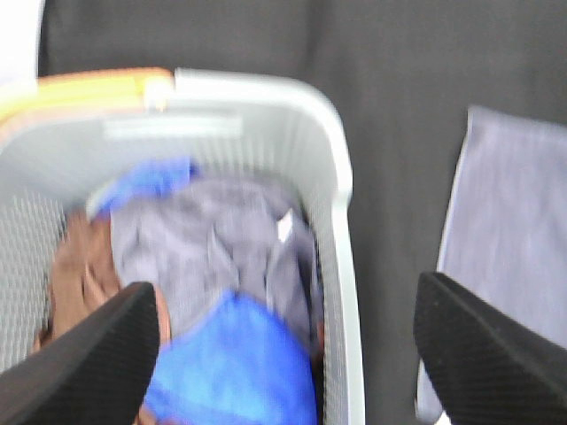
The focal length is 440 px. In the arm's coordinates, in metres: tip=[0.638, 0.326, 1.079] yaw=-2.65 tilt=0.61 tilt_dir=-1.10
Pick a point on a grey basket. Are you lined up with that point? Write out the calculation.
Grey basket: at (342, 266)
Going straight down, the gripper lands at: (268, 302)
Error right in the picture ~ 0.052 m
Error up in the picture ~ 0.027 m
Picture right, in the arm's axes = (cos(yaw), sin(yaw)) = (cos(-2.65), sin(-2.65)) = (-0.882, -0.472)
Picture up, in the arm's axes = (-sin(yaw), cos(yaw)) = (0.472, -0.882)
Move = error right * picture right + error up * picture up = 0.052 * (-0.882, -0.472) + 0.027 * (0.472, -0.882) = (-0.033, -0.048) m
Target = tip + move = (0.638, 0.326) + (-0.033, -0.048) = (0.605, 0.278) m
Length of the move = sqrt((-0.033)**2 + (-0.048)**2) = 0.058 m
Lined up (within 0.02 m)? 0.058 >= 0.02, so no
